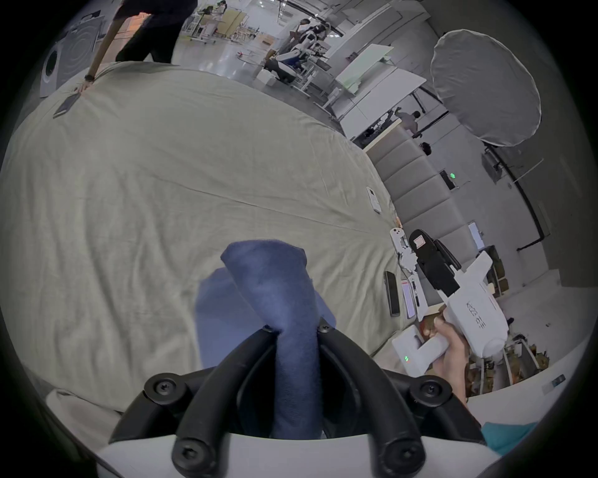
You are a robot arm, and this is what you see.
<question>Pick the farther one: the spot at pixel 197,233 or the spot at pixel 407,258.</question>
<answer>The spot at pixel 407,258.</answer>
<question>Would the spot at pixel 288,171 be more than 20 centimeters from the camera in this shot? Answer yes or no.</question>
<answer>Yes.</answer>
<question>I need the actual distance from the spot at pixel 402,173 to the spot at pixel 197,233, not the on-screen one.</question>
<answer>Around 109.8 centimeters.</answer>
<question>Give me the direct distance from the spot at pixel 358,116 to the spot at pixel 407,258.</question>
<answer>Around 296.1 centimeters.</answer>
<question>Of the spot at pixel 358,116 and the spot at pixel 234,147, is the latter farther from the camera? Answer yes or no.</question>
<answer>No.</answer>
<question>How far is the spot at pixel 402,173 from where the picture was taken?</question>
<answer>Around 91.2 centimeters.</answer>
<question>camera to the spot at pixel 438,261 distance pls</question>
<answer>Around 20.7 centimeters.</answer>
